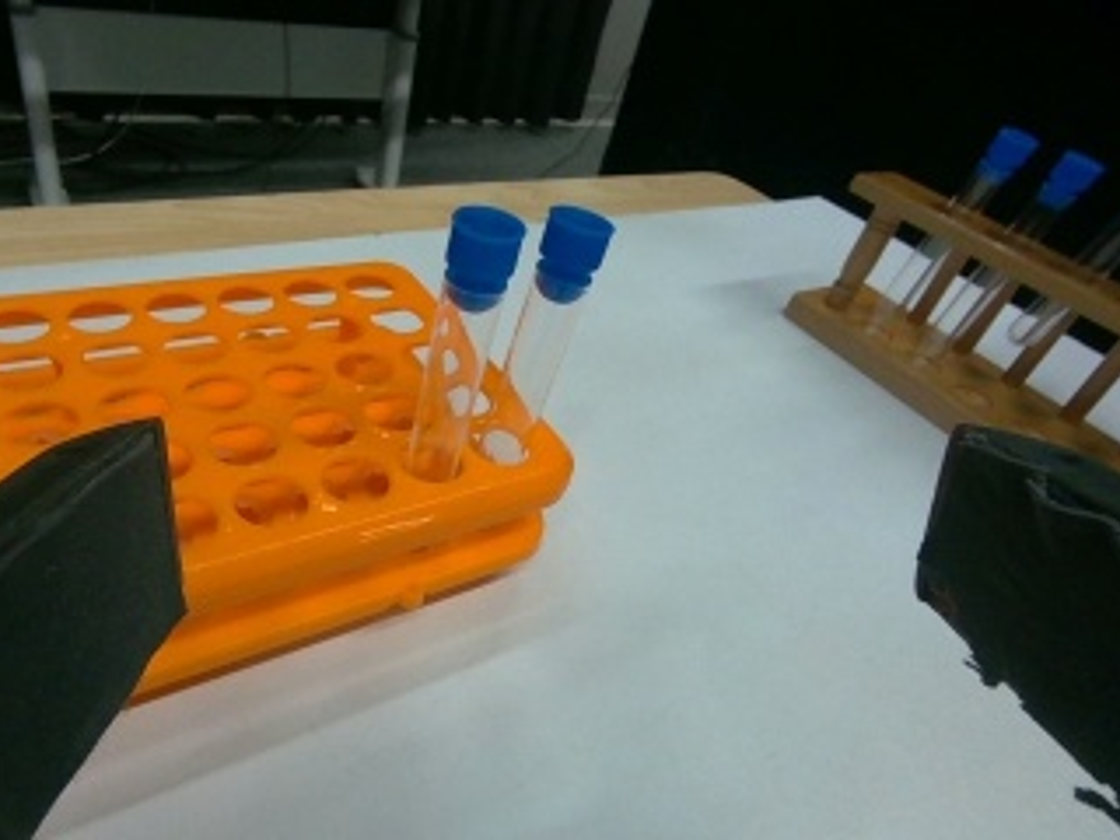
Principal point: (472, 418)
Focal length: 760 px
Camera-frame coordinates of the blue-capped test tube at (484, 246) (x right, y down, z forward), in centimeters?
(0.2, -3.6, 15.9)
